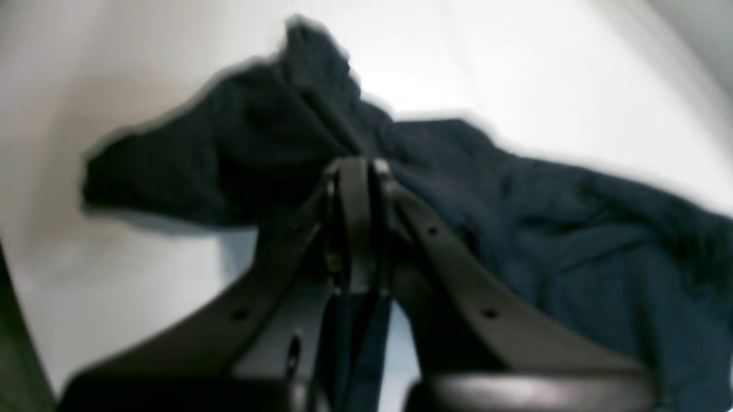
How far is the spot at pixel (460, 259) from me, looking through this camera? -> Somewhere near 72 millimetres.
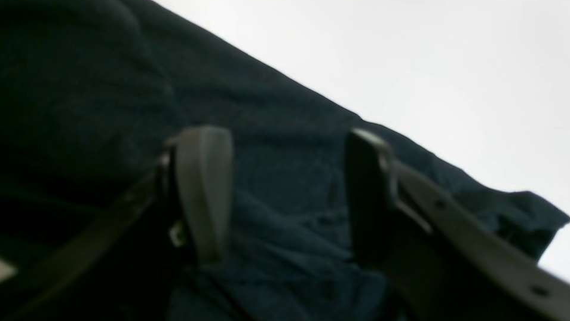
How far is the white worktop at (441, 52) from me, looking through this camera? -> Somewhere near 225 millimetres.
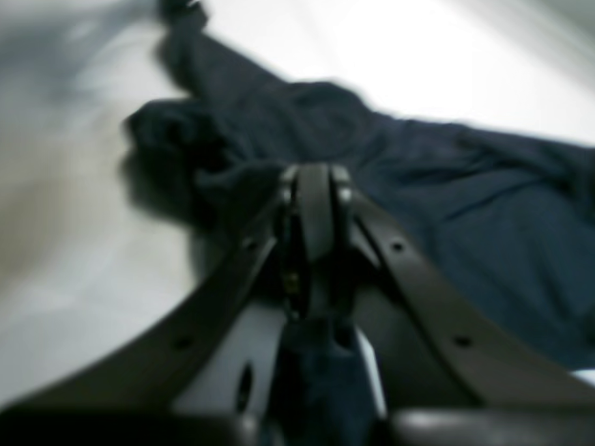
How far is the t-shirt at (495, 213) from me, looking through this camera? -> Somewhere near 309 millimetres.
